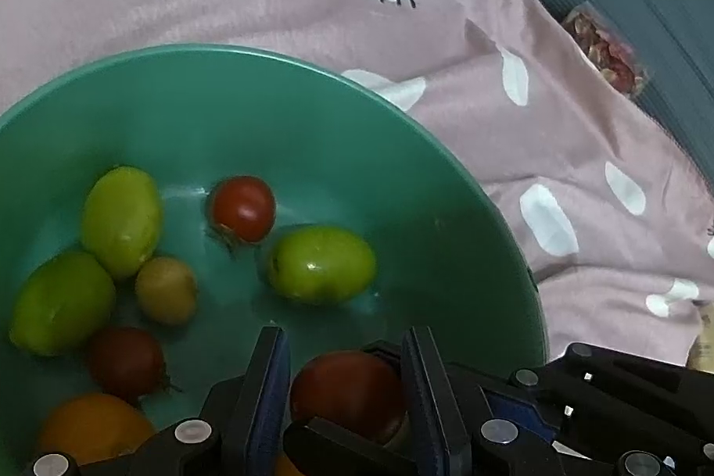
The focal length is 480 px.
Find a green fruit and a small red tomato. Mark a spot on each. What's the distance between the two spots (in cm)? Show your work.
Green fruit: pixel (323, 263), depth ≈ 20.0 cm
Small red tomato: pixel (241, 208), depth ≈ 20.8 cm
Gap in the image plane ≈ 4.3 cm
Depth gap = 20.8 - 20.0 = 0.8 cm
Distance = √(gap in the image plane² + depth gap²) = √(4.3² + 0.8²) = 4.4 cm
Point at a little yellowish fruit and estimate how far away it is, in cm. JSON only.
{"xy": [166, 290], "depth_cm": 17.5}
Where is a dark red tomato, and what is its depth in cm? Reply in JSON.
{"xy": [127, 362], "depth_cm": 15.4}
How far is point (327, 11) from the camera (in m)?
0.35
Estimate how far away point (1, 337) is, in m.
0.14
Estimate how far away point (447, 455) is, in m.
0.07
